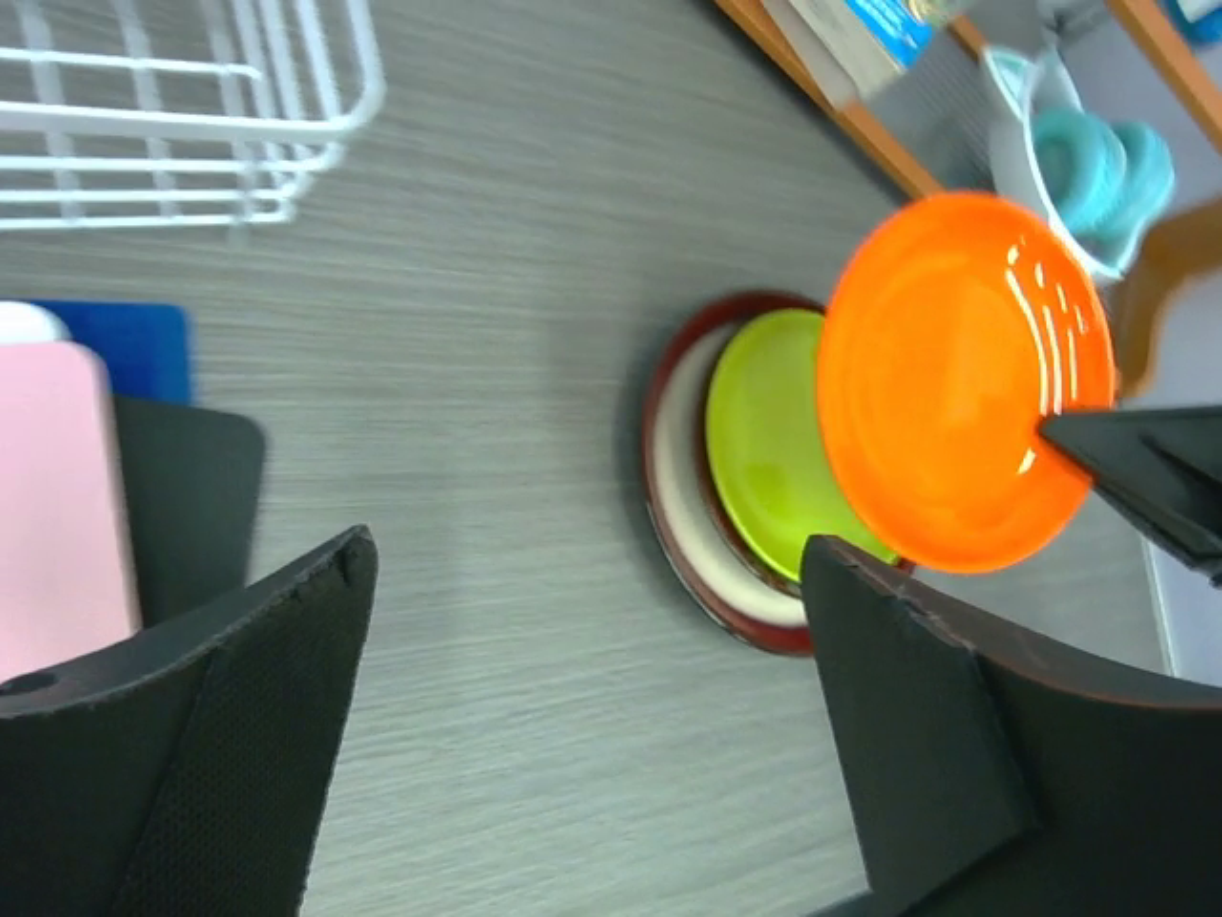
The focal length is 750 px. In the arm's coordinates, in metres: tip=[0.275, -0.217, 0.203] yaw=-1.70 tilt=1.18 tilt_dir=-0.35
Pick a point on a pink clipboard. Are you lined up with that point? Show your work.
Pink clipboard: at (65, 554)
Where the gripper would land if lowered vertically: (379, 603)
Offset right in the picture ≈ -0.107 m
Offset up in the picture ≈ 0.011 m
Picture right, in the arm's axes = (cos(yaw), sin(yaw)) = (cos(-1.70), sin(-1.70)) = (-0.129, -0.992)
Picture up, in the arm's axes = (-sin(yaw), cos(yaw)) = (0.992, -0.129)
Move = offset right × picture right + offset up × picture up = -0.107 × (-0.129, -0.992) + 0.011 × (0.992, -0.129) = (0.025, 0.105) m
New position = tip + move = (0.275, -0.217) + (0.025, 0.105) = (0.300, -0.112) m
Distance to move = √(0.025² + 0.105²) = 0.108 m
Lined up (within 0.02 m)? 0.108 ≥ 0.02, so no
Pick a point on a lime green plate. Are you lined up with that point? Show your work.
Lime green plate: at (774, 482)
Where the gripper would land if lowered vertically: (379, 603)
Offset right in the picture ≈ 0.190 m
Offset up in the picture ≈ 0.066 m
Picture right, in the arm's axes = (cos(yaw), sin(yaw)) = (cos(-1.70), sin(-1.70)) = (-0.129, -0.992)
Picture up, in the arm's axes = (-sin(yaw), cos(yaw)) = (0.992, -0.129)
Move = offset right × picture right + offset up × picture up = 0.190 × (-0.129, -0.992) + 0.066 × (0.992, -0.129) = (0.041, -0.197) m
New position = tip + move = (0.275, -0.217) + (0.041, -0.197) = (0.316, -0.414) m
Distance to move = √(0.041² + (-0.197)²) = 0.201 m
Lined up (within 0.02 m)? 0.201 ≥ 0.02, so no
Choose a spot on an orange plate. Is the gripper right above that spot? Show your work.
Orange plate: at (965, 333)
Where the gripper would land if lowered vertically: (379, 603)
Offset right in the picture ≈ 0.199 m
Offset up in the picture ≈ 0.109 m
Picture right, in the arm's axes = (cos(yaw), sin(yaw)) = (cos(-1.70), sin(-1.70)) = (-0.129, -0.992)
Picture up, in the arm's axes = (-sin(yaw), cos(yaw)) = (0.992, -0.129)
Move = offset right × picture right + offset up × picture up = 0.199 × (-0.129, -0.992) + 0.109 × (0.992, -0.129) = (0.082, -0.211) m
New position = tip + move = (0.275, -0.217) + (0.082, -0.211) = (0.357, -0.428) m
Distance to move = √(0.082² + (-0.211)²) = 0.226 m
Lined up (within 0.02 m)? 0.226 ≥ 0.02, so no
